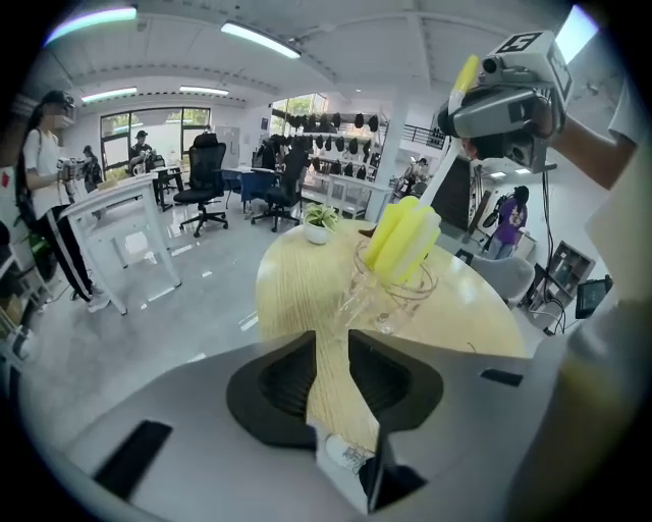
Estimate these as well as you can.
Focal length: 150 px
Of the surface at <199, 253> and the surface at <293, 184>, the camera is farther from the surface at <293, 184>.
The distance from the surface at <410, 201> to the surface at <319, 187> is 3.90 metres.
The depth of the surface at <446, 190> exceeds that of the surface at <438, 264> by 3.15 metres.
The surface at <199, 253> and the surface at <248, 311> are 0.90 metres apart.
Comparing the surface at <319, 187> and the surface at <248, 311>, the smaller distance from the camera belongs to the surface at <248, 311>.
